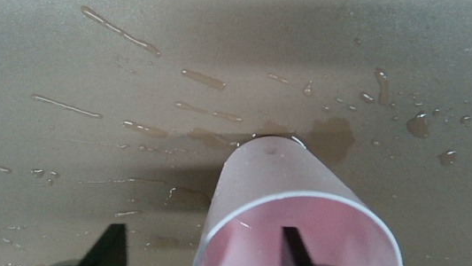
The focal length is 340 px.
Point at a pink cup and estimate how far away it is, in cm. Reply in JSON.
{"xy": [274, 186], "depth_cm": 12.4}
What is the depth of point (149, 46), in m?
0.180
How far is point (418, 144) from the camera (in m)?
0.200
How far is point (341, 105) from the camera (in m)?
0.192
